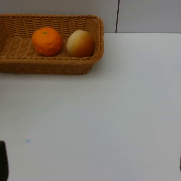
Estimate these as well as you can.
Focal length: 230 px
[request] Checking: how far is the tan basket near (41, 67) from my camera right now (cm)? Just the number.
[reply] 52.6
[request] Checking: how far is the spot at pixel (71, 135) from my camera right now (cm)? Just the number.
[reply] 43.6
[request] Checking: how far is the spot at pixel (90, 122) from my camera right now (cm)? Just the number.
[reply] 45.9
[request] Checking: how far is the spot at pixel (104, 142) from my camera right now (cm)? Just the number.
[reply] 42.7
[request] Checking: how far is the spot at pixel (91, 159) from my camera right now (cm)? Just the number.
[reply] 40.3
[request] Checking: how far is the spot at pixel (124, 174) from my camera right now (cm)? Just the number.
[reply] 38.5
